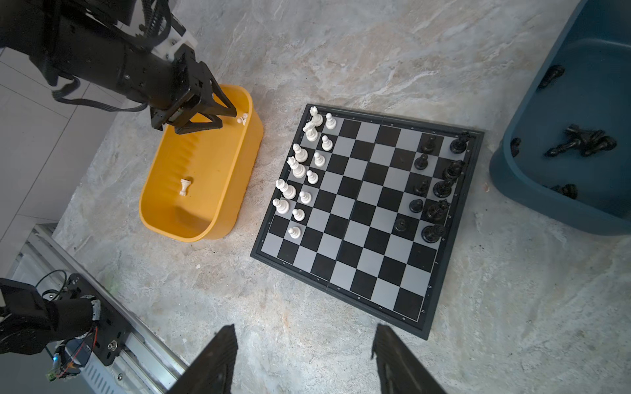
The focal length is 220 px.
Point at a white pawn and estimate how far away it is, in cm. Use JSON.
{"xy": [331, 122], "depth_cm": 33.7}
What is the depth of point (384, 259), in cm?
28.2
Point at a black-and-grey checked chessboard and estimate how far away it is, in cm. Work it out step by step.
Position in the image: (375, 266)
Edge pixels: (338, 298), (390, 117)
Size in the image = sqrt((390 - 338)^2 + (298 - 117)^2) = 188 px
Real size: about 24.8 cm
Distance from the camera = focal length * real size / size in the image = 220 * 24.8 / 188 = 29.0 cm
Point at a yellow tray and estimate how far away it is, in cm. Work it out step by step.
Position in the image: (211, 158)
Edge pixels: (158, 147), (250, 176)
Size in the image = sqrt((250 - 158)^2 + (176 - 147)^2) = 96 px
Real size: about 17.1 cm
Distance from the camera = focal length * real size / size in the image = 220 * 17.1 / 96 = 39.2 cm
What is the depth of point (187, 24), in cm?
54.5
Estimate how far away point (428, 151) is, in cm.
29.3
